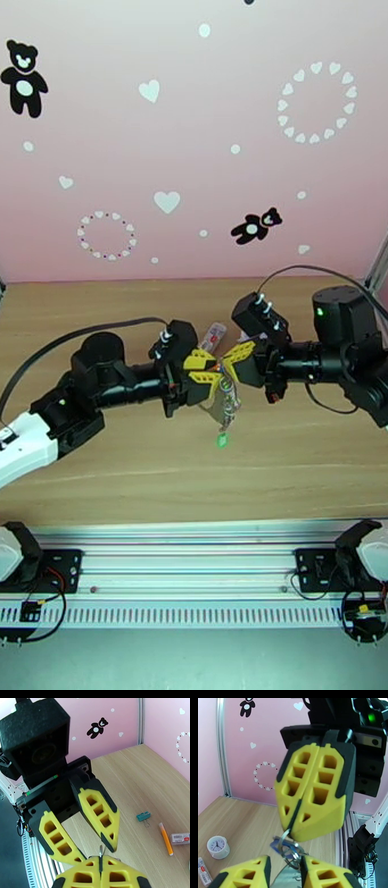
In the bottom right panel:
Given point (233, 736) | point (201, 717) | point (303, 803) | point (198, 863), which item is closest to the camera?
point (303, 803)

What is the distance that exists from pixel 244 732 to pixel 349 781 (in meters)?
0.697

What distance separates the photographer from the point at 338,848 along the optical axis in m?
0.466

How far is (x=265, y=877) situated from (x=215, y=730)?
80.2cm

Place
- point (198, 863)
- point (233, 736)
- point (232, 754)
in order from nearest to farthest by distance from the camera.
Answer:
point (198, 863), point (233, 736), point (232, 754)

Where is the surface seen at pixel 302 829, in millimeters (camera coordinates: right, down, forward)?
(5, 20, 71)

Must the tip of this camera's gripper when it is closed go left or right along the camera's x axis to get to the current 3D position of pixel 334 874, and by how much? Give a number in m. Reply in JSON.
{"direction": "right", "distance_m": 0.028}

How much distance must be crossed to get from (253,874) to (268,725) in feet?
2.124

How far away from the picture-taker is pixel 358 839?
0.368 meters

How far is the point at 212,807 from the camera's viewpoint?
63.3 cm

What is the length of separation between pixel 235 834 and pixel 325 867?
0.515m

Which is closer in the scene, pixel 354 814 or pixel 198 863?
pixel 198 863

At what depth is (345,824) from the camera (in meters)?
0.594

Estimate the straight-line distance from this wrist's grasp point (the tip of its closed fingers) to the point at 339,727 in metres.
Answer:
0.114

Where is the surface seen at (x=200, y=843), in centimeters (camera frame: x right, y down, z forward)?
(-38.8, 21.2, 41.5)

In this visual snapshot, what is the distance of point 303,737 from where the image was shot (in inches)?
3.93

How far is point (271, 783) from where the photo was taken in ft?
2.396

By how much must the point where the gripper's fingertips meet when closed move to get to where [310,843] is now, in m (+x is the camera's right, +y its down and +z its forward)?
(0.076, 0.149, 0.398)

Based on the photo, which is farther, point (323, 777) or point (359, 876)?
point (359, 876)

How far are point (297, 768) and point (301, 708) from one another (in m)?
0.566

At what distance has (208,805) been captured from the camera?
25.41 inches

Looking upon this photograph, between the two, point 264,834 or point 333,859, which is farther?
point 264,834

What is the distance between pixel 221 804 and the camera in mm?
666

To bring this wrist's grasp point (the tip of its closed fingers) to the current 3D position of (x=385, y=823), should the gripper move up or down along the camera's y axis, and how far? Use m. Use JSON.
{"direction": "down", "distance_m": 0.042}

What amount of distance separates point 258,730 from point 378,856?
0.827 metres

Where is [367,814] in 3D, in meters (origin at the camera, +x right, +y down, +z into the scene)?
(0.442, 0.126, 0.668)

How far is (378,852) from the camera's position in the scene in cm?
43.1
